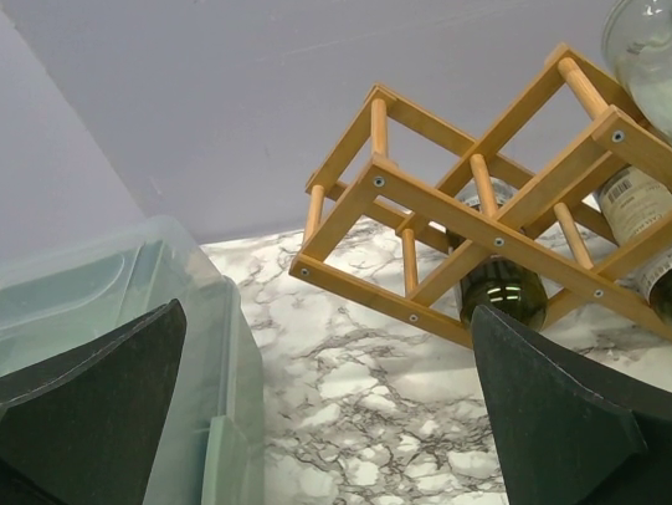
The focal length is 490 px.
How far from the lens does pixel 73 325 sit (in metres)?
0.332

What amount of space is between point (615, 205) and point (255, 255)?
0.450m

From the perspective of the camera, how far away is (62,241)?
0.570 metres

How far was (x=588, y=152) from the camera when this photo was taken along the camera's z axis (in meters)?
0.310

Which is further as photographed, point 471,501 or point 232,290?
point 232,290

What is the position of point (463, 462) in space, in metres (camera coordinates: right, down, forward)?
(0.107, 0.175, 0.401)

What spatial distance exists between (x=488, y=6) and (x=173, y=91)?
1.219 feet

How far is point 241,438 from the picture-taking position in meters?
0.354

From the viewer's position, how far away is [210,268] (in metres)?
0.453

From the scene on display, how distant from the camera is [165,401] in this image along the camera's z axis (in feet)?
0.445

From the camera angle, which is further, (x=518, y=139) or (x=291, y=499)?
(x=518, y=139)

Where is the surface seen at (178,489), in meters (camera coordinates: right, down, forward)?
(-0.095, 0.142, 0.293)

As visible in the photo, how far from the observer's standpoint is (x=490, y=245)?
0.358 m

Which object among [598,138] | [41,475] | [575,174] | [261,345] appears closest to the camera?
[41,475]

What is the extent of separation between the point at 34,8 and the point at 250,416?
496 mm

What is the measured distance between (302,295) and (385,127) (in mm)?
286

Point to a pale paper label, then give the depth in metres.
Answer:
(635, 203), 0.412 metres

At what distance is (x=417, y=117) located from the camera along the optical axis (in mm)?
424
